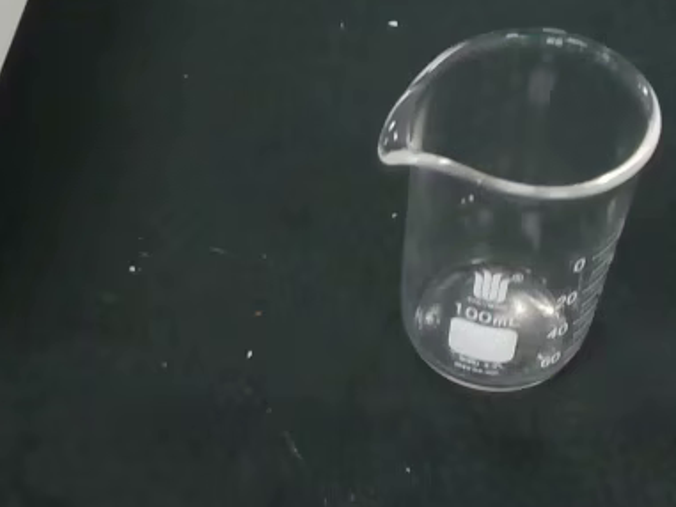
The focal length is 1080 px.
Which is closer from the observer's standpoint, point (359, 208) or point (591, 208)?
point (591, 208)

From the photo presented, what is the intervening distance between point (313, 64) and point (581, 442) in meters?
0.155

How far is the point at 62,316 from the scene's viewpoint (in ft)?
0.949

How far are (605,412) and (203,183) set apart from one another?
13.2cm

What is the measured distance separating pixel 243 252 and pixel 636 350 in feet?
0.359

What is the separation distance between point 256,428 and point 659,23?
204 mm

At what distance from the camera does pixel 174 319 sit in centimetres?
28.9

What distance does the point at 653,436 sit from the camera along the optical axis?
0.270 metres

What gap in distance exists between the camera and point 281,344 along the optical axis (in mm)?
285

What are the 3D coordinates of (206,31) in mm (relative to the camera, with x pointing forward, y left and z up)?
(364, 44, 74)

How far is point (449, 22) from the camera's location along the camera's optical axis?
14.53 inches

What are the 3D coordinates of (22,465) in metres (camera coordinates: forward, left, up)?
(0.261, 0.076, -0.051)

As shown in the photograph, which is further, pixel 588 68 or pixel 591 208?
pixel 588 68

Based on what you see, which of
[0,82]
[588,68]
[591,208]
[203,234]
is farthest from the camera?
[0,82]

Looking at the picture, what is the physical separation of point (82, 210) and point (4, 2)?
0.240 feet

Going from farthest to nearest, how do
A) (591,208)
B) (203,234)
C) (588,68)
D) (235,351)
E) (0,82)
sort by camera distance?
1. (0,82)
2. (203,234)
3. (235,351)
4. (588,68)
5. (591,208)

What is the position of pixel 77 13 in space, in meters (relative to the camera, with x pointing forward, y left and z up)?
(0.368, 0.088, 0.081)

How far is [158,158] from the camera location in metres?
0.327

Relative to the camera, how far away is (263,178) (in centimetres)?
32.2

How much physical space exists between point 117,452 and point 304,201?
0.310 feet

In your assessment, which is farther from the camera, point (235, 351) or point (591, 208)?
point (235, 351)

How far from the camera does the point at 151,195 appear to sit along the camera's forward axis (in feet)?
1.041

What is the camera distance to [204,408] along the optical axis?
0.272m
